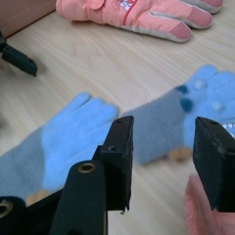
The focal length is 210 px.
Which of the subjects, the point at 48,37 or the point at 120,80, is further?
the point at 48,37

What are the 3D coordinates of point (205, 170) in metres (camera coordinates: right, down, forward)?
(0.035, 0.021, 0.080)

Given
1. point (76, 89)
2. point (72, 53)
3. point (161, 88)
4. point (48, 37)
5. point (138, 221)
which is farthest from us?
point (48, 37)

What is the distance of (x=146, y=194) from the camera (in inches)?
6.97

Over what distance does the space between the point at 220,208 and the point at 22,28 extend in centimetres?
36.6

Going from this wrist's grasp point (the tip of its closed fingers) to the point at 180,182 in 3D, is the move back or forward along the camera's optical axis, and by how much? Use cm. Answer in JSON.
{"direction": "forward", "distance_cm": 6.4}

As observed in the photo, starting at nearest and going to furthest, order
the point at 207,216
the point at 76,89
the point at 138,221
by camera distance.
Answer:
the point at 207,216, the point at 138,221, the point at 76,89

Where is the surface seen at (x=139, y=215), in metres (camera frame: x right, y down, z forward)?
(0.018, 0.079, 0.170)

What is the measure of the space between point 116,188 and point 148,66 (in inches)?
7.80

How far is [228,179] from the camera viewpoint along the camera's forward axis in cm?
6.7

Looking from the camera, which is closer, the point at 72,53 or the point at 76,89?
the point at 76,89

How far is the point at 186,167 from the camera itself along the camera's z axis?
0.18 metres

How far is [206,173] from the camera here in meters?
0.08

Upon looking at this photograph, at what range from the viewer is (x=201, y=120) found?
0.301ft

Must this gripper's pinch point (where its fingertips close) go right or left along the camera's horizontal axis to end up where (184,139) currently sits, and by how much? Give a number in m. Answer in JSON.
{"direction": "right", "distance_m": 0.037}

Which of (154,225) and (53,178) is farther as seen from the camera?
(53,178)

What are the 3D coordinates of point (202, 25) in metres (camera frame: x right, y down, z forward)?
(0.104, -0.114, 0.251)

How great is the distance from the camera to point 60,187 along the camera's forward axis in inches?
7.41

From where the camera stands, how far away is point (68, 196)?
0.06 metres

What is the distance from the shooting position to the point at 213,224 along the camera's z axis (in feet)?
0.47

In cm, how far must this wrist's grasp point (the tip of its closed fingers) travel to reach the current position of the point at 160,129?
7.8

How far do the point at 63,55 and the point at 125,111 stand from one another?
0.430 feet

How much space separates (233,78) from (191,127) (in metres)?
0.08

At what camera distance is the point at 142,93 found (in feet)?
0.76

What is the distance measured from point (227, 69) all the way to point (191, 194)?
145 mm

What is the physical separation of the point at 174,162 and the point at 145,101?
0.07 m

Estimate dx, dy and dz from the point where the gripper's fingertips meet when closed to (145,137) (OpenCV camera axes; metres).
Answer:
(0.003, 0.011, 0.076)
